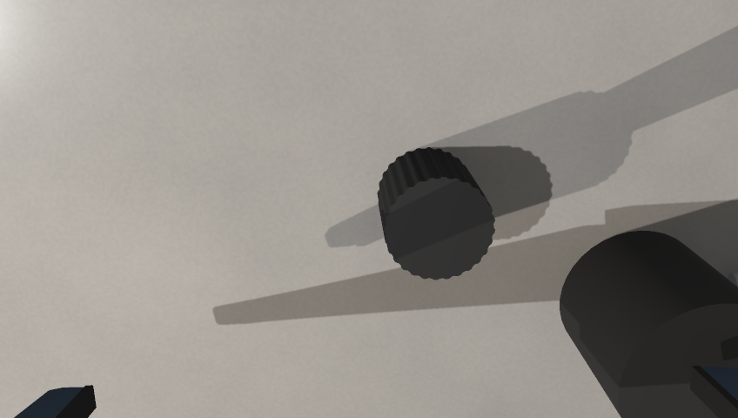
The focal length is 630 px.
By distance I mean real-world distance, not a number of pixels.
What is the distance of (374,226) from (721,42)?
7.4 cm

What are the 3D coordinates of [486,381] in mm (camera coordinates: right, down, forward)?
(26, 39, 142)

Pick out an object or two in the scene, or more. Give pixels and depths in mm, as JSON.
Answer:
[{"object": "cap", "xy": [650, 322], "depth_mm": 105}]

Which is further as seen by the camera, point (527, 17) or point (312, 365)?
point (312, 365)

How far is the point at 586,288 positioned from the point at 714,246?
0.032 m

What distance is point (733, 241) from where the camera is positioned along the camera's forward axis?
13.2 cm

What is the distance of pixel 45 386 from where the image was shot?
13.7 cm

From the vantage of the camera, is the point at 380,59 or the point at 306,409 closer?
the point at 380,59

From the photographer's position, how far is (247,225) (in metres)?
0.125

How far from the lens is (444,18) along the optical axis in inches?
4.45

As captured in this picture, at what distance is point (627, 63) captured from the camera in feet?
0.386

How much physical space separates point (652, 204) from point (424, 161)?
0.166 ft

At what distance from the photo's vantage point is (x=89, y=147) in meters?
0.118

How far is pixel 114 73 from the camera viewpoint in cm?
11.4

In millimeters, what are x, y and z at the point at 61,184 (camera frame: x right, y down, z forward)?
(-59, -5, 121)

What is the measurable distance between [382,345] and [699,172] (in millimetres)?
74

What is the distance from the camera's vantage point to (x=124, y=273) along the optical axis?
0.128 m
